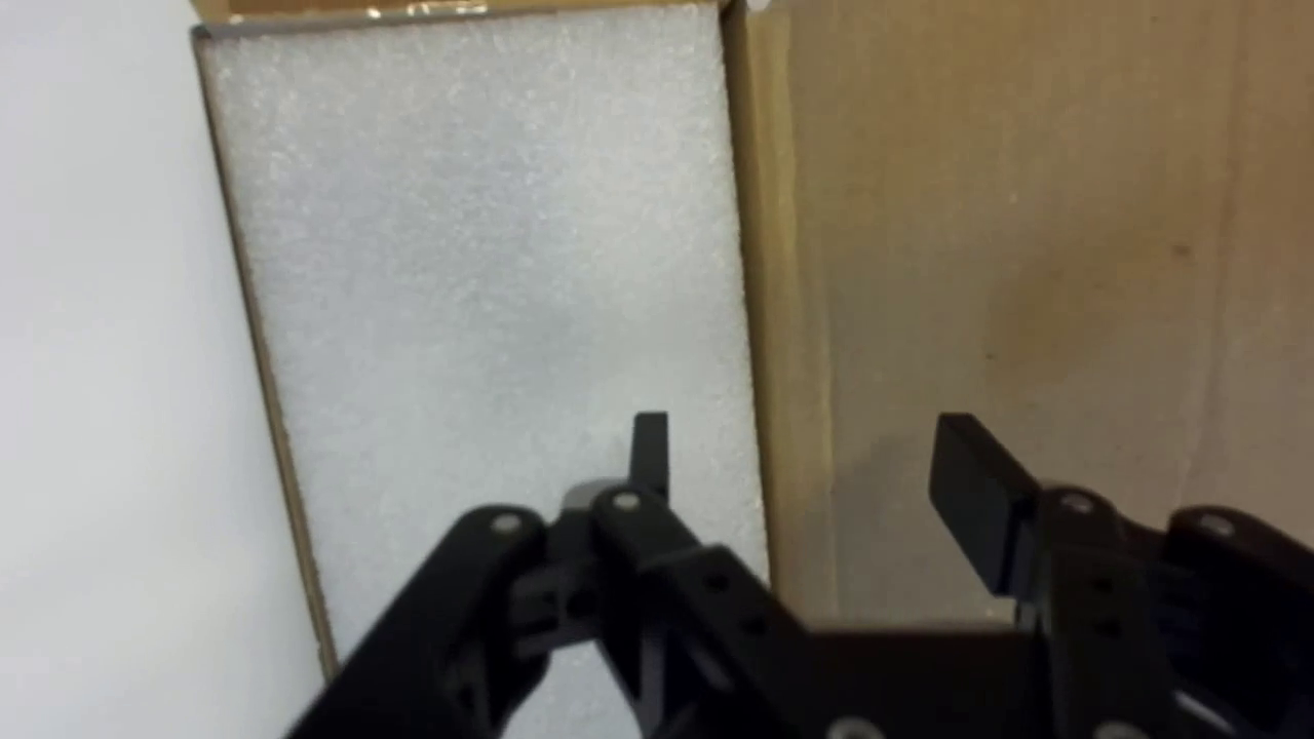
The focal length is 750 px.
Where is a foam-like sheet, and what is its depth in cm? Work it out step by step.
Location: (476, 162)
Edge pixels: (268, 349), (739, 258)
Size in the image = √((739 - 268)² + (349 - 258)²) = 480 px
Real size ≈ 12.1 cm
Depth = focal length × real size / size in the image = 750 × 12.1 / 480 = 18.9 cm
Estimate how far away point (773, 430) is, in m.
0.215
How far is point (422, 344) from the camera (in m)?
0.190
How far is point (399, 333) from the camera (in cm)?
18.9
